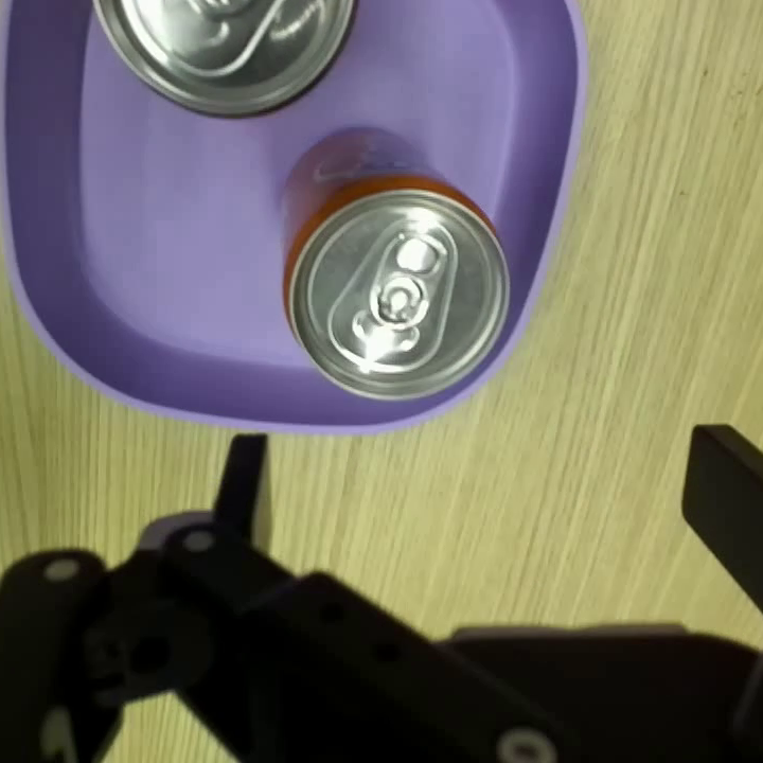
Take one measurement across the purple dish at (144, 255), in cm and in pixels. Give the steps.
Actual span ≈ 18.3 cm
Edge pixels: (3, 216), (561, 216)
Span in the image = 561 − 3 = 558 px
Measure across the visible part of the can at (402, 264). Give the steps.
Actual span ≈ 5.2 cm
Edge pixels: (287, 264), (506, 264)
Span in the image = 506 − 287 = 219 px
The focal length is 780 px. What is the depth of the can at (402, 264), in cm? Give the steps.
Depth = focal length × actual span ÷ span in the image = 780 × 5.2 ÷ 219 = 18.5 cm
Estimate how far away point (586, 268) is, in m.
0.301
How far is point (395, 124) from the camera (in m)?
0.275
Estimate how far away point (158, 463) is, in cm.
32.9
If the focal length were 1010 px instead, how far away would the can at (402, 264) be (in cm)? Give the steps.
Depth = focal length × actual span ÷ span in the image = 1010 × 5.2 ÷ 219 = 24.0 cm
